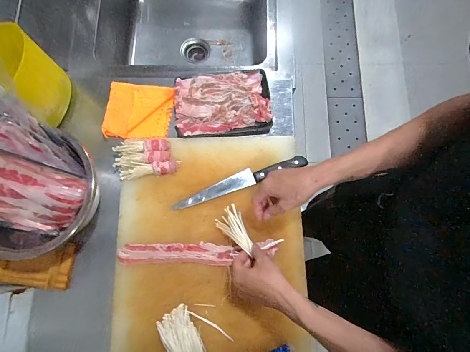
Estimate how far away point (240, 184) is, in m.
0.611
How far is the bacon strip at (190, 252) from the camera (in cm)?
58.8
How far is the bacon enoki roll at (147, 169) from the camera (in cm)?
61.7
